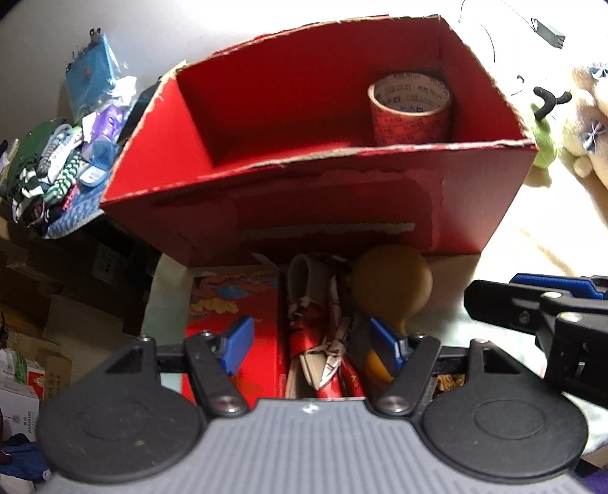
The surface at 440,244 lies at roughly 20 cm from the camera.
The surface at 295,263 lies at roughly 21 cm from the camera.
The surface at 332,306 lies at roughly 20 cm from the camera.
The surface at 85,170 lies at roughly 52 cm from the camera.
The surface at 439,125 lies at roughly 23 cm from the camera.
